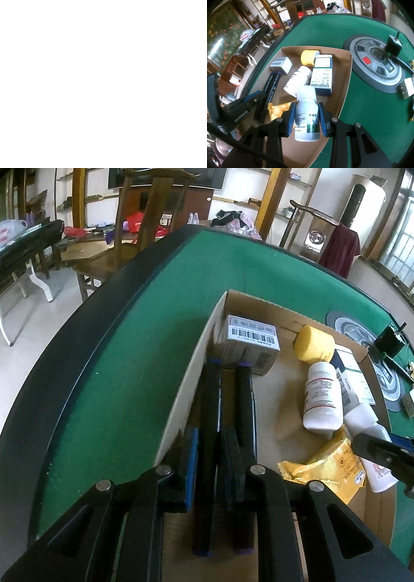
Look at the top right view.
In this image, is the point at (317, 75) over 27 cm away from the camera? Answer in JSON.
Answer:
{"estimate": false}
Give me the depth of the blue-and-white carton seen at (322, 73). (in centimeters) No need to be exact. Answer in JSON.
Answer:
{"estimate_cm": 13}
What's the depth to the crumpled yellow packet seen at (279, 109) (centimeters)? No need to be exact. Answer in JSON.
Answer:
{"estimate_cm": 14}
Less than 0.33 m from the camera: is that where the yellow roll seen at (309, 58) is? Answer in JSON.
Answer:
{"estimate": true}
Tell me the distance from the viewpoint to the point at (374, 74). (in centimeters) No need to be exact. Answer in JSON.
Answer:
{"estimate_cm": 13}
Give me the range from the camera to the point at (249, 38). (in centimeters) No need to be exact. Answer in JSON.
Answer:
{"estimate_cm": 102}
